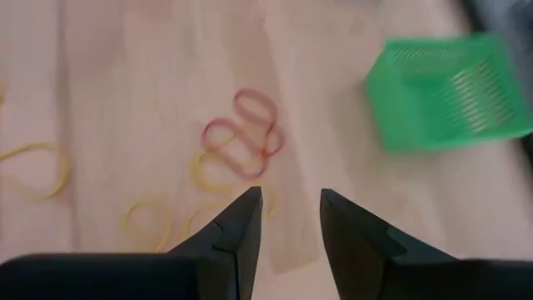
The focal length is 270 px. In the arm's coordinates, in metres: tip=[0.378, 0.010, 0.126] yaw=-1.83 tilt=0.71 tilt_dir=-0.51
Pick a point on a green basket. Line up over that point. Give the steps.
Green basket: at (443, 87)
Going straight down, the gripper lands at: (247, 220)
Error right in the image: about 0.243 m
Error up in the image: about 0.165 m
Image right, in the arm's axes = (cos(yaw), sin(yaw)) = (cos(-1.83), sin(-1.83)) = (-0.256, -0.967)
Image up, in the arm's axes = (-sin(yaw), cos(yaw)) = (0.967, -0.256)
Move = error right * image right + error up * image up = 0.243 * (-0.256, -0.967) + 0.165 * (0.967, -0.256) = (0.097, -0.277) m
Goal = tip + move = (0.378, 0.010) + (0.097, -0.277) = (0.475, -0.267) m
Length of the move = sqrt(0.097^2 + (-0.277)^2) = 0.293 m
Already lined up (within 0.02 m)? 0.293 >= 0.02, so no
